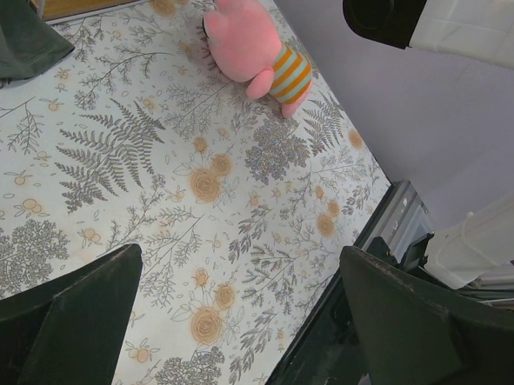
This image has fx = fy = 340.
**Question:** Would the fingertips end up beyond the dark grey garment located at (16, 47) if the gripper moved forward exactly 0.2 meters? Format: JSON
**Answer:** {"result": false}

**Question:** What's the horizontal direction, as seen in this image, that the dark grey garment located at (16, 47) should be moved to line up with the gripper? Format: JSON
**Answer:** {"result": "right"}

**Question:** Tell me whether the pink doll is left or right of the dark grey garment located at (16, 47) in the image. Format: JSON
**Answer:** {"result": "right"}

**Question:** Is 0.6 meters forward too short, in the sense that the gripper's fingertips would stop short of the pink doll? Format: JSON
**Answer:** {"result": false}

